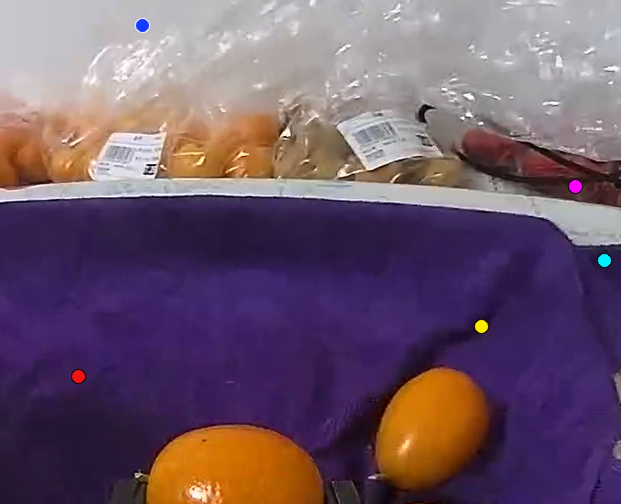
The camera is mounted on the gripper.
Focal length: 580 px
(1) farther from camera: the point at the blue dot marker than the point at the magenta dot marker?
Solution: yep
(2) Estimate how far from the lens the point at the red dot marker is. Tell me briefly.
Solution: I'd estimate 22.1 cm.
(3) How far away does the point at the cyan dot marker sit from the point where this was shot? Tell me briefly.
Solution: I'd say 23.0 cm.
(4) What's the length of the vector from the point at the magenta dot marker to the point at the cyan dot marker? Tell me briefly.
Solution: They're about 7.4 cm apart.
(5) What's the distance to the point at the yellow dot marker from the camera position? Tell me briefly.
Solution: Depth: 22.4 cm.
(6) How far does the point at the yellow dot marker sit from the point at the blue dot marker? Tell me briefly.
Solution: 32.9 cm
